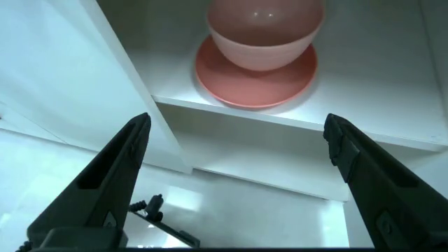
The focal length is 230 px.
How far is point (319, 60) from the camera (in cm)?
32.2
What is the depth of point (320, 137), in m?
0.558
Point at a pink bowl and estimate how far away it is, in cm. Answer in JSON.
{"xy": [263, 30], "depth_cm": 33.5}
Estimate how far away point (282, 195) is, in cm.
62.8
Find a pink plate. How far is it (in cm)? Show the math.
Location: (250, 89)
Edge pixels: (196, 69), (312, 79)
Size in pixels = √((312 − 196)² + (79 − 69)²) = 116 px
Real size ≈ 15.5 cm
Depth = focal length × real size ÷ size in pixels = 230 × 15.5 ÷ 116 = 30.7 cm
